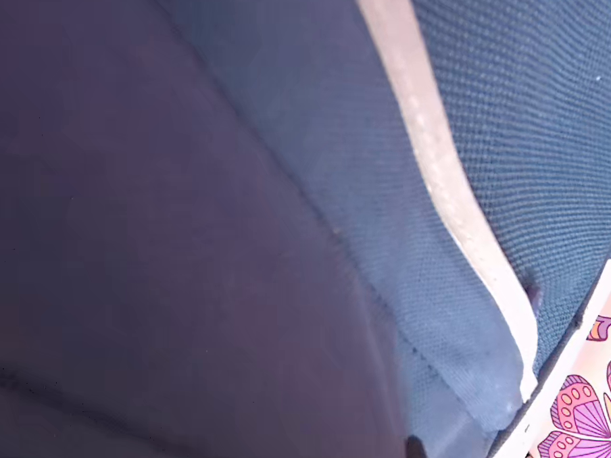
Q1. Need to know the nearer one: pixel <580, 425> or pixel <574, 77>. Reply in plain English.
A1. Of pixel <580, 425> and pixel <574, 77>, the camera is closer to pixel <574, 77>.

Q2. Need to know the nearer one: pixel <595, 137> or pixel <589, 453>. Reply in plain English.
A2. Of pixel <595, 137> and pixel <589, 453>, the camera is closer to pixel <595, 137>.

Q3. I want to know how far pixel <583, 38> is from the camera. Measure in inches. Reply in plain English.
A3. In this image, the depth of pixel <583, 38> is roughly 3.3 inches.

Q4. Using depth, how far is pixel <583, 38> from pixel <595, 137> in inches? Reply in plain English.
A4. Pixel <583, 38> and pixel <595, 137> sit about 1.3 inches from each other.

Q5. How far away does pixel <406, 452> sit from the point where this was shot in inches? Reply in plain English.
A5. Relative to the camera, pixel <406, 452> sits at a depth of 3.5 inches.

